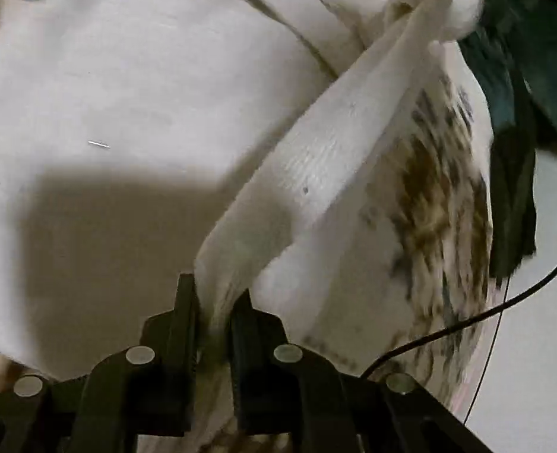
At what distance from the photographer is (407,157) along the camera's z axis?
1.210ft

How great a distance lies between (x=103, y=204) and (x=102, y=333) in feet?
0.232

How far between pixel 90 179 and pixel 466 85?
59.7cm

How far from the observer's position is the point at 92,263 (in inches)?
6.70

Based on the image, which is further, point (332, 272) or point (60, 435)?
point (332, 272)

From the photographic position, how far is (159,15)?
0.193 meters

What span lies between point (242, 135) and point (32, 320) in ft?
0.550

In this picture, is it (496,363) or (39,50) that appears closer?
(39,50)

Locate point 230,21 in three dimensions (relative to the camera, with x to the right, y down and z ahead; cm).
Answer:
(-3.0, -14.5, 22.8)

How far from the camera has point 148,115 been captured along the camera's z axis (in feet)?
0.616

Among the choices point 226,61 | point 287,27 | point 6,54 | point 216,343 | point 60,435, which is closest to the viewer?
point 60,435

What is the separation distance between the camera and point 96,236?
0.171m

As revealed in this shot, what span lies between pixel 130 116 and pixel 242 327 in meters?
0.145

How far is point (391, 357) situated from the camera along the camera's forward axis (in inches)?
13.91

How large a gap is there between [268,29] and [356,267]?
206 mm

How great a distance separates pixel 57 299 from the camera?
0.159m

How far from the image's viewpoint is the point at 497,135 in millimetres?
563

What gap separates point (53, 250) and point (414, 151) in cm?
36.0

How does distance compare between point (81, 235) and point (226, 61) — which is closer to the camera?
point (81, 235)

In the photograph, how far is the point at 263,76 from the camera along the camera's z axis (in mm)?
243

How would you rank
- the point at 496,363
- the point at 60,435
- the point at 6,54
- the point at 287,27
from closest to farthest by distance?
the point at 60,435 → the point at 6,54 → the point at 287,27 → the point at 496,363

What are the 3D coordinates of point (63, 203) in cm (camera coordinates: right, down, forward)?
(-10.7, -1.0, 16.0)

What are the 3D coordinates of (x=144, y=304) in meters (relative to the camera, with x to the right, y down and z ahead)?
(-0.072, 0.045, 0.189)
